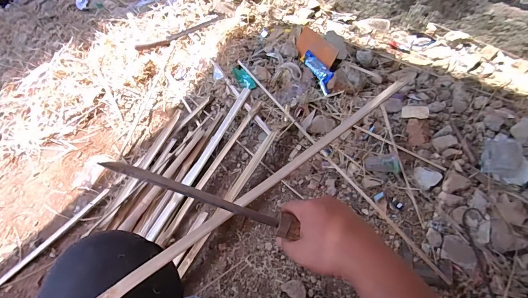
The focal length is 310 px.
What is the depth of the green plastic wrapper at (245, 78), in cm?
113.2
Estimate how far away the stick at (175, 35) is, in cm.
128.4
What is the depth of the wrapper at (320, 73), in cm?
110.0
